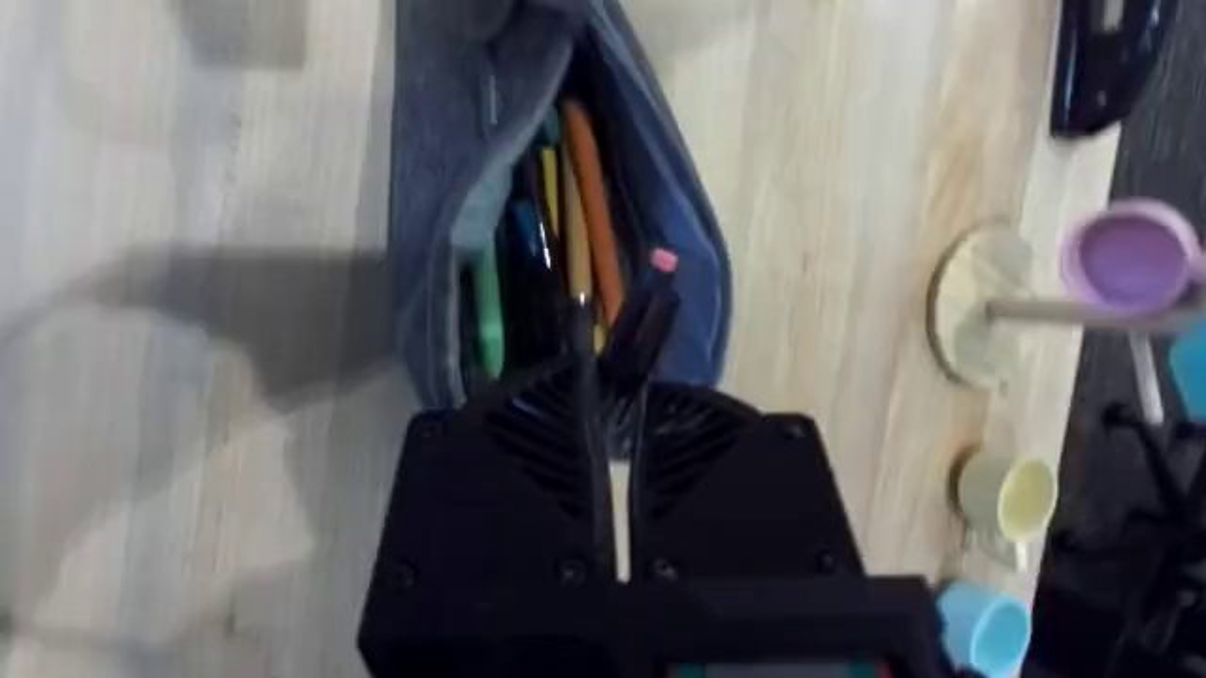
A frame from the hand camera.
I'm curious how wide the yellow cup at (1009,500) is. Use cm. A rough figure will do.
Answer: It measures about 6 cm.
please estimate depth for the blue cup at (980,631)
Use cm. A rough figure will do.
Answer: 44 cm.
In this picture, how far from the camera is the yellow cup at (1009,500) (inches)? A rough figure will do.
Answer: I'd estimate 17 in.
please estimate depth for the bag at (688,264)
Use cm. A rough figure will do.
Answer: Maybe 27 cm.
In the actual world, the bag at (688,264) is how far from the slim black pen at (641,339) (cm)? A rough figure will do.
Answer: It comes to 9 cm.
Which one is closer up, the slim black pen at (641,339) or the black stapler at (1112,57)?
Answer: The slim black pen is in front.
